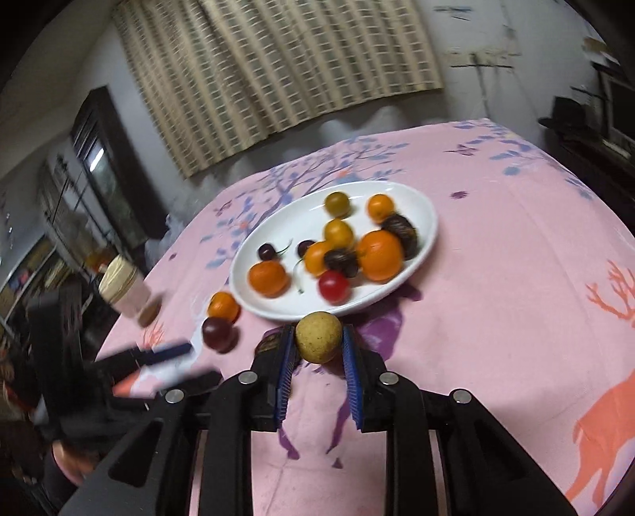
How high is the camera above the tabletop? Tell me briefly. The camera is at 174 millimetres.
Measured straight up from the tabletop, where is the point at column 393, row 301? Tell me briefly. Its height is 0 millimetres.
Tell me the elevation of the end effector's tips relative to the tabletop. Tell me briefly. I'd estimate 69 millimetres.
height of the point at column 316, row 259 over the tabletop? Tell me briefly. Its height is 30 millimetres.
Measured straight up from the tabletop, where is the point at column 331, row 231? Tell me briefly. It's 33 millimetres up.
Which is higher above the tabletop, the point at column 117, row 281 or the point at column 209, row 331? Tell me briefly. It's the point at column 117, row 281.
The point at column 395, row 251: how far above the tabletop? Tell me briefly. Its height is 35 millimetres.
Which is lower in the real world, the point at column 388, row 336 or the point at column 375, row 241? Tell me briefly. The point at column 388, row 336 is lower.
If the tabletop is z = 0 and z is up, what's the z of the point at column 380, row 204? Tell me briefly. Its height is 30 millimetres.
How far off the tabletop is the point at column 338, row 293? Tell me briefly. It's 21 millimetres up.
